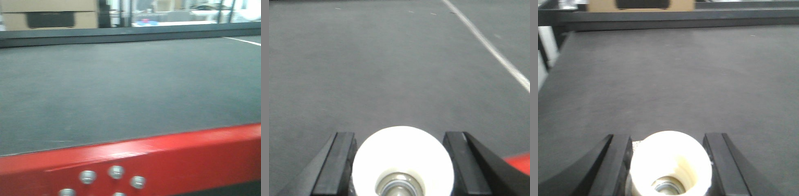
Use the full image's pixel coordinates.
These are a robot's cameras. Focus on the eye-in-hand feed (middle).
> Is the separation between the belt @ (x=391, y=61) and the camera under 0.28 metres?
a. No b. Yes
a
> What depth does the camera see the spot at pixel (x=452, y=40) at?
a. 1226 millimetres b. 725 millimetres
b
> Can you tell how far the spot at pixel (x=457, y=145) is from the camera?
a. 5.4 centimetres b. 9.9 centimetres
b
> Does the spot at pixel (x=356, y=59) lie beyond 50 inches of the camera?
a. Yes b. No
b
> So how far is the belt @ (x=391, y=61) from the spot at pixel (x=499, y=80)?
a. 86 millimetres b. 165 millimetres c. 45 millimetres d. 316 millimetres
d
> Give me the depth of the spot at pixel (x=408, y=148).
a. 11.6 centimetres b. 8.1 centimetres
a
